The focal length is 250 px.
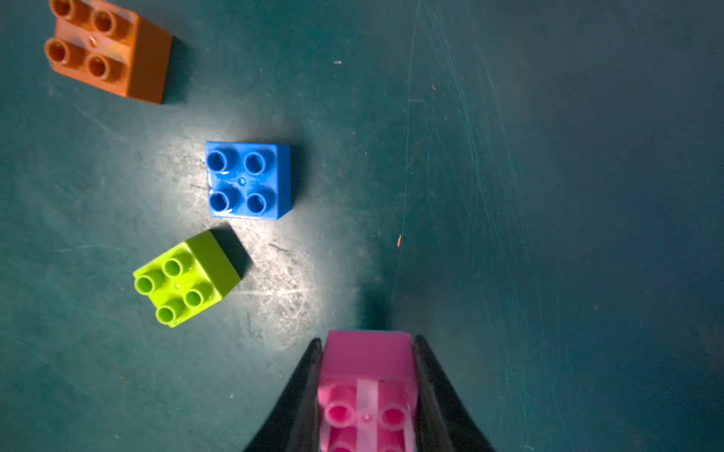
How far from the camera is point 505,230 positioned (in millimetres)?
134

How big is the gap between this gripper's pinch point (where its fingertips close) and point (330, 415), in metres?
0.023

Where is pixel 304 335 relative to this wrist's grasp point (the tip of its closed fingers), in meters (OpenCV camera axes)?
(-0.033, 0.012, 0.052)

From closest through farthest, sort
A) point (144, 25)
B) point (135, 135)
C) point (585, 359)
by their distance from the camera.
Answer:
point (144, 25)
point (135, 135)
point (585, 359)

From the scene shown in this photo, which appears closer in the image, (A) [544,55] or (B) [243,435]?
(A) [544,55]

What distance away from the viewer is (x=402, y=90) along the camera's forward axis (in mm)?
123

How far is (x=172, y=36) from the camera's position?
11.8cm

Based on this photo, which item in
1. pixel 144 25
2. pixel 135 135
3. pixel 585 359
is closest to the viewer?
pixel 144 25

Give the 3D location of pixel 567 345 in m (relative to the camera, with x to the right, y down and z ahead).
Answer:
(0.120, 0.068, 0.146)

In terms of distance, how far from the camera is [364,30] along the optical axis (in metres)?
0.118

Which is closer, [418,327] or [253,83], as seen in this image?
[253,83]

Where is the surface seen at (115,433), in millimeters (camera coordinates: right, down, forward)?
(-156, 127, 161)

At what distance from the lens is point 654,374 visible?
0.149m

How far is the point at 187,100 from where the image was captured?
4.88 inches

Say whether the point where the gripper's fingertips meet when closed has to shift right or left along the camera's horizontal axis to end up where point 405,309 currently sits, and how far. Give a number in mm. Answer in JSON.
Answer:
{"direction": "right", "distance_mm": 25}

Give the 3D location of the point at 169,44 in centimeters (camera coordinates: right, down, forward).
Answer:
(-8.9, -7.6, 11.8)

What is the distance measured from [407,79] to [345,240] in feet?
0.265

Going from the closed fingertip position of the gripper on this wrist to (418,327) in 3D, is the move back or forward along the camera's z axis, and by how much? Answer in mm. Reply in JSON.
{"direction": "forward", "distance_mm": 50}

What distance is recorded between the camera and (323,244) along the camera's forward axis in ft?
0.449

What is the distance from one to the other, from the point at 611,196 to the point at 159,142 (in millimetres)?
232

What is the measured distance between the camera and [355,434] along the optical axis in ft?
0.248

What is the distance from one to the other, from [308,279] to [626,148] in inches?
6.86

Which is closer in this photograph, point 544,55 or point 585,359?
point 544,55

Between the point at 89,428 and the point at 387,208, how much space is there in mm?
228

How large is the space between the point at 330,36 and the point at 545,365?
204mm

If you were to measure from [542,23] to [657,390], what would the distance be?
0.205m

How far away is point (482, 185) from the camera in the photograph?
0.427ft
